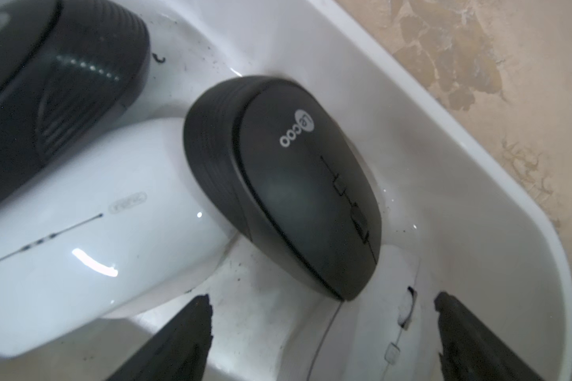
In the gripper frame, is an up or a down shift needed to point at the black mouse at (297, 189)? Up.
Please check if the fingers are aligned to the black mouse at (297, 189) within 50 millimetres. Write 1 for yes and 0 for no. 1
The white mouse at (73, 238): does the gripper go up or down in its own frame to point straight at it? Up.
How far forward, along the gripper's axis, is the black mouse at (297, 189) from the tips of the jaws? 2.1 centimetres.
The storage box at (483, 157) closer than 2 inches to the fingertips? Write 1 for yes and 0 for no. 0
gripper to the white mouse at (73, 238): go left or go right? Left.
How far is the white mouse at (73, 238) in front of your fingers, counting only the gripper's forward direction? 0.5 centimetres.
